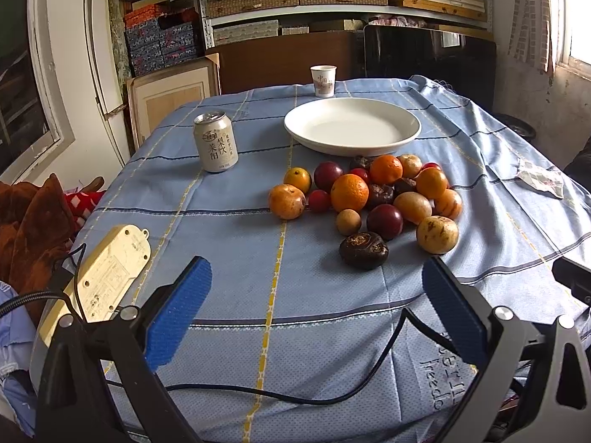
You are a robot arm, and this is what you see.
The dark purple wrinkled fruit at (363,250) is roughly 1.7 in across.
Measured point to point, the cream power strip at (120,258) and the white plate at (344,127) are 17.6 in apart.
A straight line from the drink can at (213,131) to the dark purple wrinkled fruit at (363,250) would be 11.0 in long.
